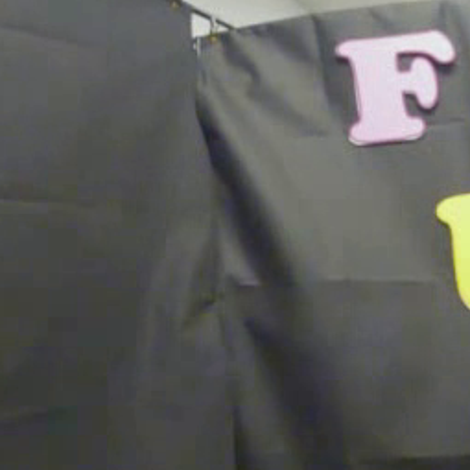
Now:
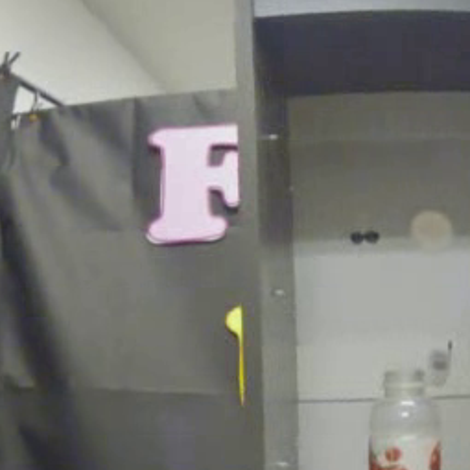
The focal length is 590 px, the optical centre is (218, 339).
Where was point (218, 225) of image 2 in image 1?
[416, 125]
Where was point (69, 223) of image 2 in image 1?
[273, 132]
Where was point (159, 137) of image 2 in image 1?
[345, 48]
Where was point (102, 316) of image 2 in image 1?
[315, 216]
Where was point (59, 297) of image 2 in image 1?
[273, 201]
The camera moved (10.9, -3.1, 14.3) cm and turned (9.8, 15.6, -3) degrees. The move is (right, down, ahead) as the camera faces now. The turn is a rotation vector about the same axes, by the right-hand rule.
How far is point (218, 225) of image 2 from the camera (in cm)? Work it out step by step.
Match in image 1: (416, 125)
Lens distortion: too large to triangulate
Estimated depth ≈ 128.3 cm
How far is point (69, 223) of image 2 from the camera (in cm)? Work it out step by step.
Match in image 1: (273, 132)
Lens distortion: too large to triangulate
Estimated depth ≈ 129.9 cm
